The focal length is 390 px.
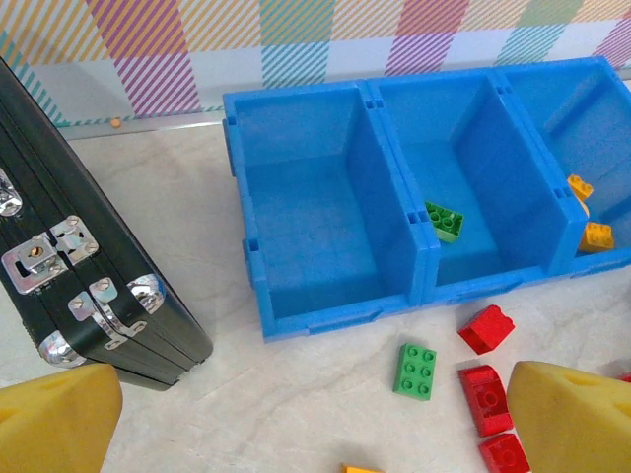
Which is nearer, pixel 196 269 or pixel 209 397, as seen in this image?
pixel 209 397

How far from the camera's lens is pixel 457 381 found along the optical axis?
1.299 feet

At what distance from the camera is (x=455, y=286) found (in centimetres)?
38.3

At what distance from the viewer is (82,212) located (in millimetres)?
210

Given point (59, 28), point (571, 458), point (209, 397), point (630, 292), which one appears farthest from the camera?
point (630, 292)

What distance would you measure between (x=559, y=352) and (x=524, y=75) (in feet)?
1.04

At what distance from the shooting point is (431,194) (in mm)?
489

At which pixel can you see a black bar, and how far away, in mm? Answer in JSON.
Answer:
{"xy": [99, 286], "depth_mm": 194}

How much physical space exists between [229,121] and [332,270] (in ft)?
0.63

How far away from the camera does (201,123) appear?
521 millimetres

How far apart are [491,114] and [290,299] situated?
308 millimetres

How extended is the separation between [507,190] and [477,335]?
16.6cm

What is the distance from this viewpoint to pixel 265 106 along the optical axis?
398mm

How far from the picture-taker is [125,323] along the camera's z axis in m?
0.20

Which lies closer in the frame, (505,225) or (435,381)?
(435,381)

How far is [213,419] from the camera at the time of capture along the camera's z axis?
364 mm

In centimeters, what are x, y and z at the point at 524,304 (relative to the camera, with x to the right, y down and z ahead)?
(24.4, 7.7, 43.8)

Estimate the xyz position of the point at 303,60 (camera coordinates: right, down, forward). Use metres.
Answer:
(-0.009, -0.233, 0.506)
